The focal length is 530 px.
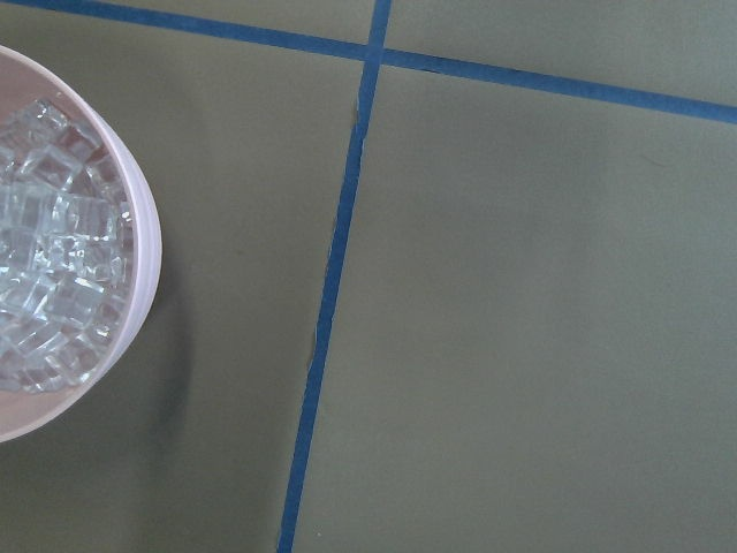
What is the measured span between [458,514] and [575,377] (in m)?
0.117

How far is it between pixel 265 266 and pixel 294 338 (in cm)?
5.0

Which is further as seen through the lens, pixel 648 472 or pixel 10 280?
pixel 648 472

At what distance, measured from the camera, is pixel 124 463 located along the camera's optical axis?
1.168 feet

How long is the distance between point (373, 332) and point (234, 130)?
0.518 ft

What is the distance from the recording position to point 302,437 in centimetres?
35.0

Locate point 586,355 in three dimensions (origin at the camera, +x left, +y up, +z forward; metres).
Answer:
(-0.138, -0.051, 0.340)

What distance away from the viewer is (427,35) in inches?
13.18

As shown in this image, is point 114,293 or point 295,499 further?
point 295,499

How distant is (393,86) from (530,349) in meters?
0.189

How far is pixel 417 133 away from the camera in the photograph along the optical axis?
338 mm

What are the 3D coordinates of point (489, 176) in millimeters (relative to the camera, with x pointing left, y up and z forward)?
(-76, 62, 337)

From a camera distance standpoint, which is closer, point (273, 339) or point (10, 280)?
point (10, 280)

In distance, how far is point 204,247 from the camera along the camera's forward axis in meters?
0.347

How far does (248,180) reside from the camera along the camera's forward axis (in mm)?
344

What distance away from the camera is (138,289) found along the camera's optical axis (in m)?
0.262

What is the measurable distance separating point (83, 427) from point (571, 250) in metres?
0.341

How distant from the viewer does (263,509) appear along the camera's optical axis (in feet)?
1.159

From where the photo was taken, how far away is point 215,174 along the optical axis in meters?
0.345

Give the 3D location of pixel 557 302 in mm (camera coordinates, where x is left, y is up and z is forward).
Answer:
(-120, -18, 339)

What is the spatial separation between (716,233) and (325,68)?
26.7 centimetres
